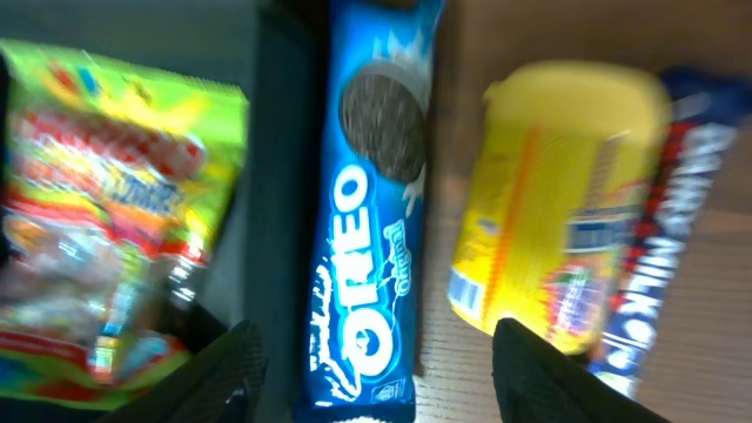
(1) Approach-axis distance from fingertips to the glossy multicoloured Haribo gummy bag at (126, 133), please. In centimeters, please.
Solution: approximately 12.5 centimeters
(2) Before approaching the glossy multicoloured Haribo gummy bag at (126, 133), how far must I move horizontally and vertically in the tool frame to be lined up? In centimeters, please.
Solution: left 13.0 centimeters / up 2.5 centimeters
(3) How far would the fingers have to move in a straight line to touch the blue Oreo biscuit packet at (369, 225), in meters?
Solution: approximately 0.064 meters
